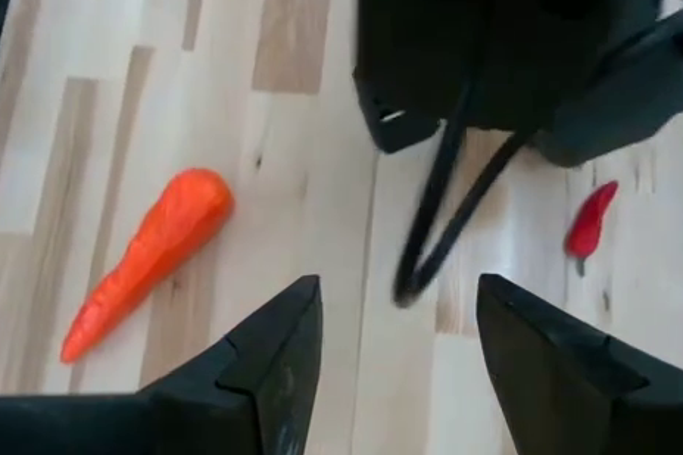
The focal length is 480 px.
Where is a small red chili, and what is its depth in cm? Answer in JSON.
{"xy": [582, 240], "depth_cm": 28.7}
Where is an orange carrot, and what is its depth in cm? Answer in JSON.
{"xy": [187, 215], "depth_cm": 27.3}
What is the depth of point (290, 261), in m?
0.301
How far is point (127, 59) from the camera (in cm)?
33.0
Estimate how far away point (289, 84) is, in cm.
32.2
